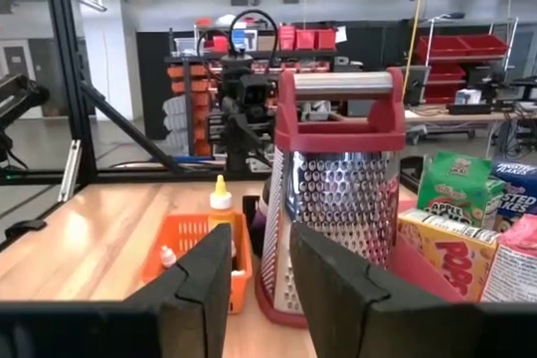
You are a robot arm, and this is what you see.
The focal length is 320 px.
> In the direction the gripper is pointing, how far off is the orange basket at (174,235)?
Still 301 millimeters.
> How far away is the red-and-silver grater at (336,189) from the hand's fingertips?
201 millimeters, roughly.
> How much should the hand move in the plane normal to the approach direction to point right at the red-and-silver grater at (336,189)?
You'd move 87 millimeters right and 52 millimeters down.
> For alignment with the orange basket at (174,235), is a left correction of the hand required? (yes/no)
yes
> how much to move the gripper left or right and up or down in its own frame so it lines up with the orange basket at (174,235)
The gripper should go 86 millimeters left and 173 millimeters down.
